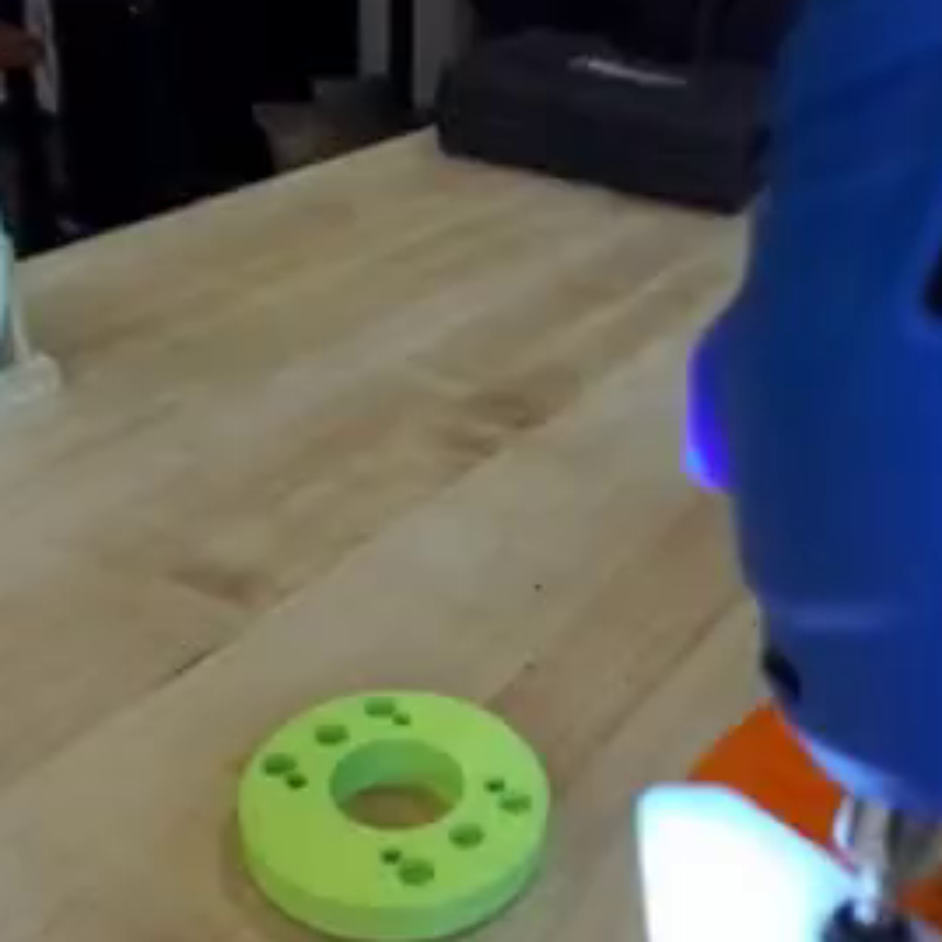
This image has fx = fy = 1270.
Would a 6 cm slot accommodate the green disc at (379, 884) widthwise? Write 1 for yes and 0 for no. 0
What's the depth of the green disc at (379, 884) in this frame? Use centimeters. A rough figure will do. About 34 cm.
